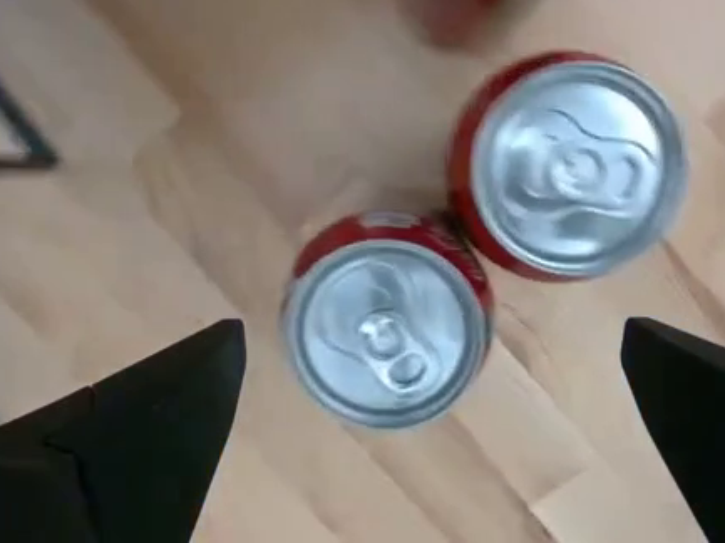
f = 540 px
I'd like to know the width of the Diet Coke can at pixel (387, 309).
It's about 5.7 cm across.
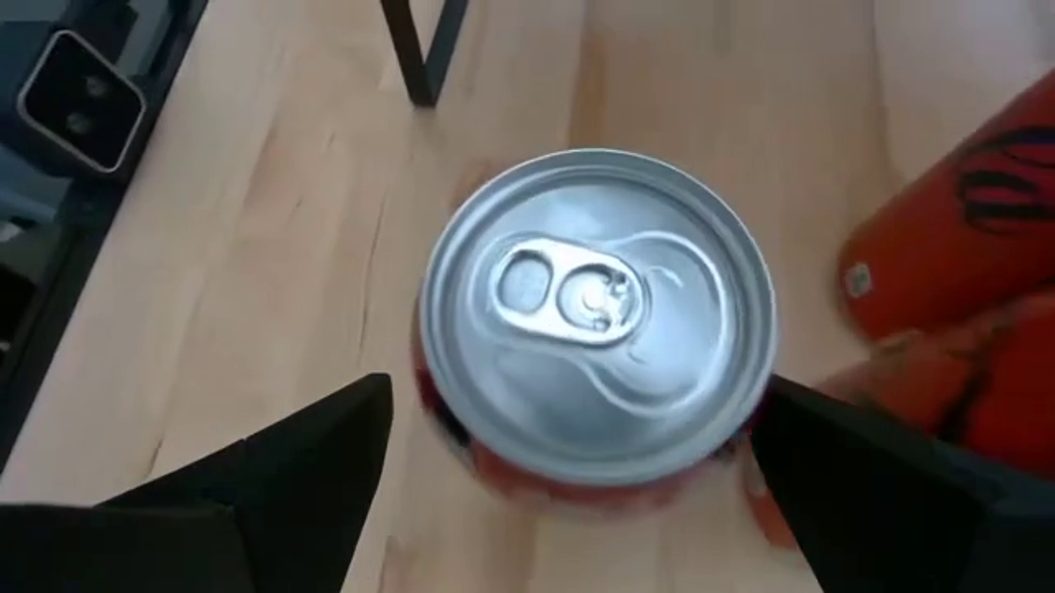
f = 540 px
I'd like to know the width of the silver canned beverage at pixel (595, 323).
It's about 5.8 cm across.
